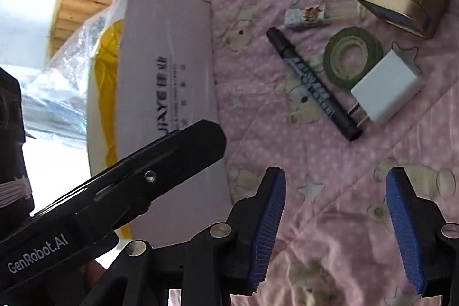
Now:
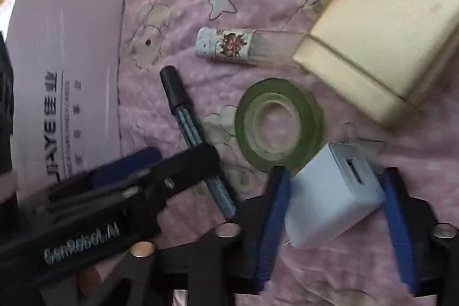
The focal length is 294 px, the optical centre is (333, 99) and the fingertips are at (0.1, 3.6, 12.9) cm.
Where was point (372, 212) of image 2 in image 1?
[417, 93]
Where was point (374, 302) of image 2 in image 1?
[428, 171]
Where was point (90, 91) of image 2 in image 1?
[193, 72]
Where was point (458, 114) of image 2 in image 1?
[457, 22]
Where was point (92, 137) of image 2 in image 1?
[195, 106]
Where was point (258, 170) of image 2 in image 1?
[343, 89]
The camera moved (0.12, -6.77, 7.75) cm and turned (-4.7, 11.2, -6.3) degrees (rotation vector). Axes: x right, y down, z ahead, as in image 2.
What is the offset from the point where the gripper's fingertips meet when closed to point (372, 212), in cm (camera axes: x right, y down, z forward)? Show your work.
In image 1: (417, 93)
Lens distortion: small
Without the rotation = (417, 93) rotated by (4.7, -11.2, 6.3) degrees = (359, 75)
Shift in y = 75 - 212 = -137 px
Pixels from centre = 75 - 99 = -24 px
Depth = (focal length × move down - pixels from centre × move ahead) / shift = (294 × (-6.77) - (-24) × 7.75) / (-137) = (-1990.38 - (-186)) / (-137) = -1804.38 / (-137) = 13.2 cm
Right of the camera ≈ 1.9 cm
Down from the camera ≈ 5.4 cm
From the fingertips = (right, down, depth) - fingertips = (1.9, 5.4, 13.2) - (0.1, 3.6, 12.9) = (1.8, 1.8, 0.3) cm
Between the fingers? maybe
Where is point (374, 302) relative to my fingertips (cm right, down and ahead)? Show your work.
In image 1: (428, 171)
Lens distortion: too large to triangulate
Depth ≈ 12.2 cm
Right of the camera ≈ 2.1 cm
Down from the camera ≈ 10.3 cm
From the fingertips = (right, down, depth) - fingertips = (2.1, 10.3, 12.2) - (0.1, 3.6, 12.9) = (2.0, 6.7, -0.7) cm
Between the fingers? no
